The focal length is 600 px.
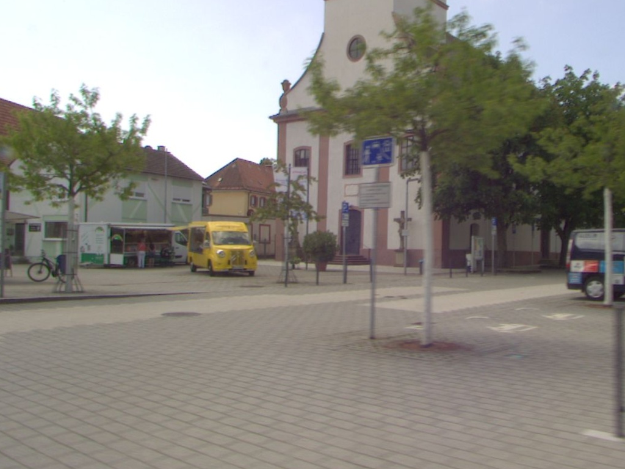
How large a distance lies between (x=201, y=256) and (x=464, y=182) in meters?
16.1

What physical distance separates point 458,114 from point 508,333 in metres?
4.48

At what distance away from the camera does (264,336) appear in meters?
10.2

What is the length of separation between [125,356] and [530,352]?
5.63 meters

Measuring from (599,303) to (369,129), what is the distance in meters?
11.2

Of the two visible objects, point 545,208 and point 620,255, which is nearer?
point 620,255

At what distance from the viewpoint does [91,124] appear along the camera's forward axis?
626 inches

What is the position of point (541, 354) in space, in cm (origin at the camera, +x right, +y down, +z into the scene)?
(327, 165, 822)

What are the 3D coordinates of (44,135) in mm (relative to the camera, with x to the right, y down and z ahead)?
(-6446, -2306, 15440)

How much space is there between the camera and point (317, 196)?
1847 inches

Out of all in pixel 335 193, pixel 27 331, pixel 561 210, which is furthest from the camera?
pixel 335 193

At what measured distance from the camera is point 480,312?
46.3 ft

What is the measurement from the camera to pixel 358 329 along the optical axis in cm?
1103

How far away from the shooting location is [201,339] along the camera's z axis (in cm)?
976

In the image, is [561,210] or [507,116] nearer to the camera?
[507,116]

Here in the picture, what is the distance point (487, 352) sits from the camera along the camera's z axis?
27.6ft

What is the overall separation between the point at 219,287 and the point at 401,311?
879 centimetres

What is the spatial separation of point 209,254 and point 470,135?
21022 millimetres

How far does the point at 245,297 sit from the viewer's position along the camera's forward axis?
17323 mm

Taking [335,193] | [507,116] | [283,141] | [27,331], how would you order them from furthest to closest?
1. [283,141]
2. [335,193]
3. [27,331]
4. [507,116]

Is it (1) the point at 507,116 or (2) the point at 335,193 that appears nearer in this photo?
(1) the point at 507,116

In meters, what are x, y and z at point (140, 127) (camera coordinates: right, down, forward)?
(-4.63, -2.79, 17.01)

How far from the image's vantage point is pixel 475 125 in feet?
30.6
